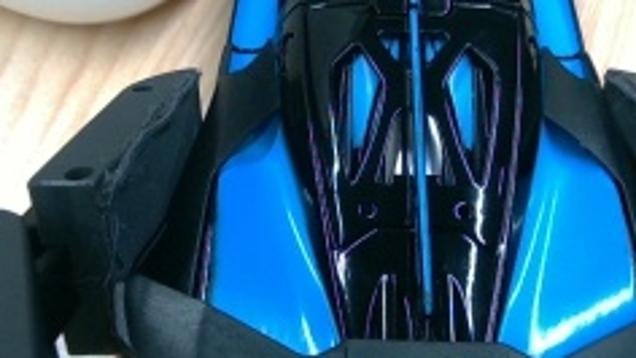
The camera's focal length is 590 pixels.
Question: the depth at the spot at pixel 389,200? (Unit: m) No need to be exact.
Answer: Somewhere near 0.08 m.

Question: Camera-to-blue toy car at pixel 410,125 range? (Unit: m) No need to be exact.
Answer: Roughly 0.08 m.

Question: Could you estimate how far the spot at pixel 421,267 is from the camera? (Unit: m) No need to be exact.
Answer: 0.08 m from the camera.

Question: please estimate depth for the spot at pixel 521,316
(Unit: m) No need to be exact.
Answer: Looks like 0.08 m.

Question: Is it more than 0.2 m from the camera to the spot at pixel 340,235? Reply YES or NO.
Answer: NO.

